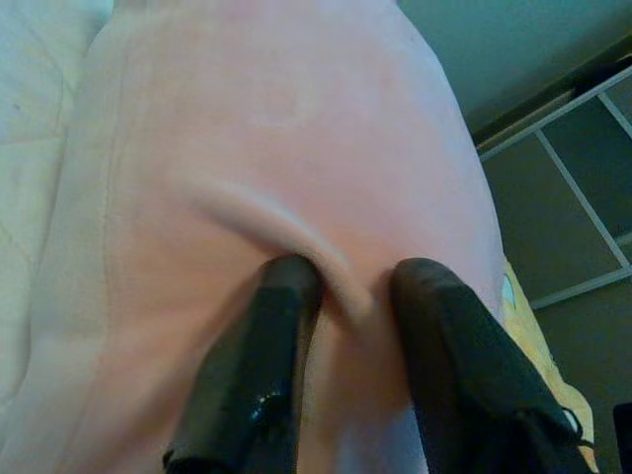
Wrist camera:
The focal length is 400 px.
I'm checking: point (156, 130) further than 20 centimetres from the camera? Yes or no?
Answer:
no
I want to know how far point (156, 130) is from point (420, 189).
Answer:
approx. 8.4 centimetres
Length of the straight line joining point (358, 413) and point (33, 24)?
Answer:
approx. 27.1 centimetres
Which is nearest the camera out of point (24, 148) and point (117, 298)?
Answer:
point (117, 298)
